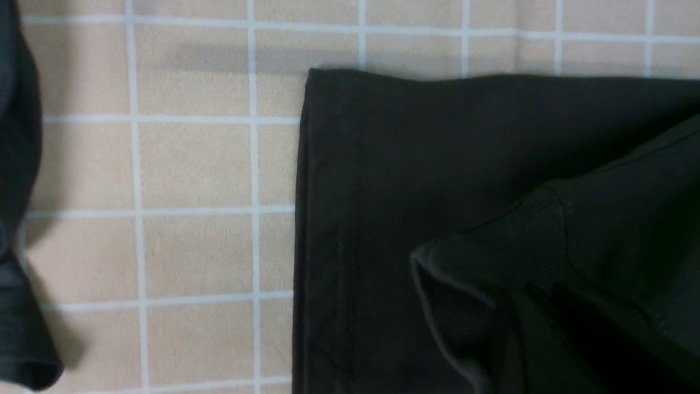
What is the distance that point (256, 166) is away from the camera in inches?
8.46

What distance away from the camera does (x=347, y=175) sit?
8.60 inches

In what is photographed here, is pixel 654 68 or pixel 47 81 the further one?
pixel 654 68

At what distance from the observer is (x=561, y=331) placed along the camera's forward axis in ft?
0.316

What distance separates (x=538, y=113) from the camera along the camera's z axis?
0.755 feet

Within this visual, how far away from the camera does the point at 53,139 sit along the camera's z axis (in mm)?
200

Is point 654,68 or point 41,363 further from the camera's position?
point 654,68

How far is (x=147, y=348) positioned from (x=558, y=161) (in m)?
0.204

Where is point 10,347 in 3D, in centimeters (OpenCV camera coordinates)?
(-13.2, 5.6, 19.1)

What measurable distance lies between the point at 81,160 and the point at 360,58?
4.88 inches

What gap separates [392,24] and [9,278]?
19.0cm

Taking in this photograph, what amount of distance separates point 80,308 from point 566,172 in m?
0.224

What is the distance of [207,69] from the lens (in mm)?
208

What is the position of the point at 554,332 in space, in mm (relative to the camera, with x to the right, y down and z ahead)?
(39, 25, 95)

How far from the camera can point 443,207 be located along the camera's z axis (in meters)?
0.226

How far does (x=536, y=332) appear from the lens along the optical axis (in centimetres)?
9.5

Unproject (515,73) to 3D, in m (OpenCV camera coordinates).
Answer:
(0.075, -0.059, 0.227)

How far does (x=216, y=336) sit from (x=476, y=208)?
0.428ft

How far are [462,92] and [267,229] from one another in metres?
0.107

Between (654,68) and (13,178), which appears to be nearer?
(13,178)

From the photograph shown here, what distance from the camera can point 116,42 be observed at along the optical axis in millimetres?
200
